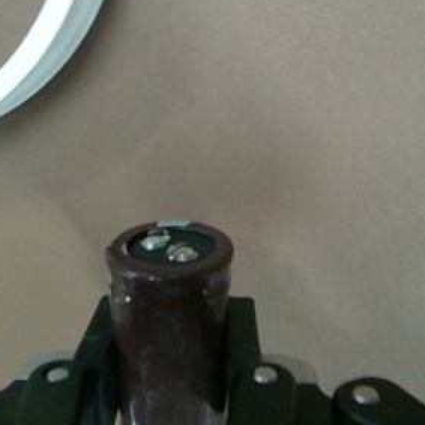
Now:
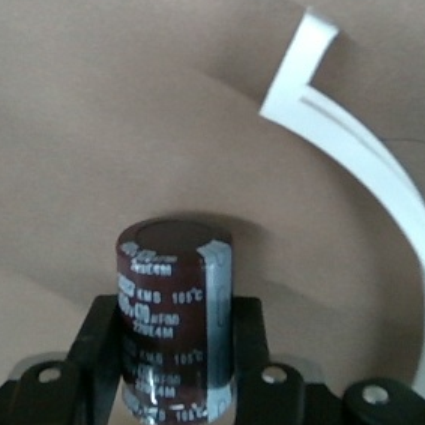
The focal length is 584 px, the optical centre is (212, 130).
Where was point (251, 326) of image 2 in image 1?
on the gripper
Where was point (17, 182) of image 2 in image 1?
out of view
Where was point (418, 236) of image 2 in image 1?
out of view
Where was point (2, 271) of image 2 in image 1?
out of view
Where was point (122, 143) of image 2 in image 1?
out of view
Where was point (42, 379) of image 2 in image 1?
on the gripper
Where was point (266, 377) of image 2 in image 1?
on the gripper
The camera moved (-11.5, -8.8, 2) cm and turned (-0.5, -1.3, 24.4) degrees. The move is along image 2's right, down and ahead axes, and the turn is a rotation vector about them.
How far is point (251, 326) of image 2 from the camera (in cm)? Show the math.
Match in image 1: it moves with the camera, so can't triangulate
Estimated depth ~ 14.2 cm
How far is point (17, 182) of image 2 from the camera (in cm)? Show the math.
Match in image 1: out of view, so can't triangulate
Estimated depth ~ 17.3 cm
